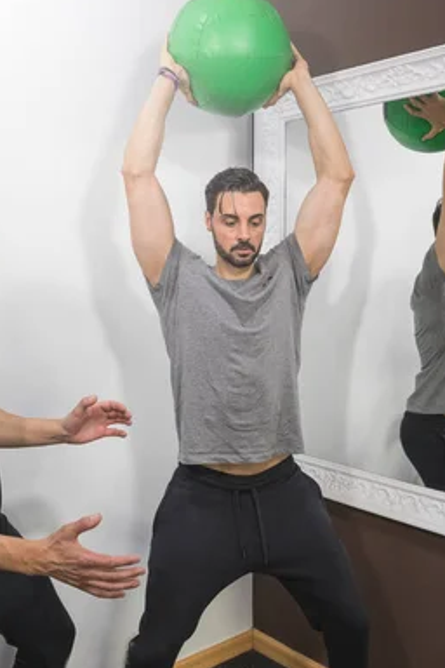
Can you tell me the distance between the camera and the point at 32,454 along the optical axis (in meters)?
2.18

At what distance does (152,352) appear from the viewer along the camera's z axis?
2.45 m

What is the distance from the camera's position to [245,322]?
6.14ft

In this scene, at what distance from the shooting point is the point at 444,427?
210 centimetres

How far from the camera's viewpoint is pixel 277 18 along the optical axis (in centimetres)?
192

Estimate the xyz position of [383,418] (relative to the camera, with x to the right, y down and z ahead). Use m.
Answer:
(0.50, 0.26, 2.27)

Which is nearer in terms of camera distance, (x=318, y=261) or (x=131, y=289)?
(x=318, y=261)

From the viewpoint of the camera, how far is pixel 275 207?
2.54m

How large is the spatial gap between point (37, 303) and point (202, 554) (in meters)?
0.87

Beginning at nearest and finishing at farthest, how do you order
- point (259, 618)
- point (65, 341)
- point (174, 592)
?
point (174, 592)
point (65, 341)
point (259, 618)

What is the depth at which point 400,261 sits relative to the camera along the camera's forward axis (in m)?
2.20

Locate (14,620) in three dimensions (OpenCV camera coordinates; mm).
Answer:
(-489, 673, 1714)

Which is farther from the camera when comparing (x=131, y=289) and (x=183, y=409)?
(x=131, y=289)

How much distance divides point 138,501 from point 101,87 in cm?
131

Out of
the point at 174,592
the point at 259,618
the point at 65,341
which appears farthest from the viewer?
the point at 259,618

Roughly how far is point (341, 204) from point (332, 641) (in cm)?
117

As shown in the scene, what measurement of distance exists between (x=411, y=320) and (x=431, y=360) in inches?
5.3

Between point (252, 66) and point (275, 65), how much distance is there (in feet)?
0.26

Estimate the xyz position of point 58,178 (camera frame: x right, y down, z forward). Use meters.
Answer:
(-0.48, -0.45, 2.19)

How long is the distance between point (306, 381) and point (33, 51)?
1.32 meters

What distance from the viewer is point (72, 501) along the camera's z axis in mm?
2275

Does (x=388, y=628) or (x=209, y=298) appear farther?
(x=388, y=628)

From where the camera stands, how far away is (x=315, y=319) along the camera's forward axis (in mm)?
2483
